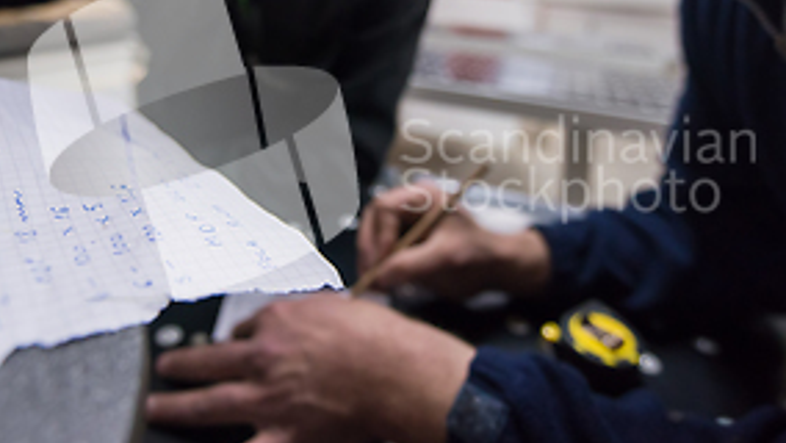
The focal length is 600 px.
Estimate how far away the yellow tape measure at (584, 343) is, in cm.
49.2
